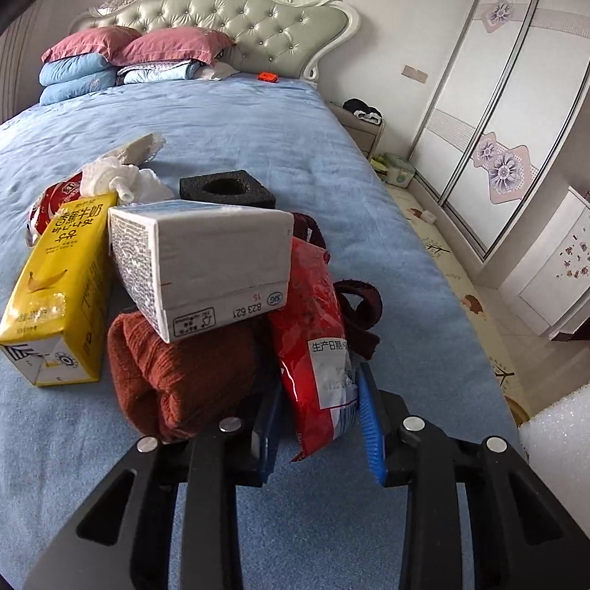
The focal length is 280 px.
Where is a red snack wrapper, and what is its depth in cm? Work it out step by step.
Pixel: (316, 336)
Edges: (275, 352), (345, 339)
Size in the image = √((345 − 275)² + (352 − 339)²) = 71 px
Real size ≈ 3.0 cm
Distance from the camera = focal length × real size ÷ size in the image = 280 × 3.0 ÷ 71 = 11.8 cm
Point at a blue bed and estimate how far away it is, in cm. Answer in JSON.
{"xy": [253, 118], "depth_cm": 46.9}
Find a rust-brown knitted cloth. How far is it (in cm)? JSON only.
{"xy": [184, 377], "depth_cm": 8.1}
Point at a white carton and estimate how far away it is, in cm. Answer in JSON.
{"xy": [203, 263], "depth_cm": 7.6}
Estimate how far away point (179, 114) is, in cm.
42.1
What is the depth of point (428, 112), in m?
1.659
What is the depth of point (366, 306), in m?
0.157
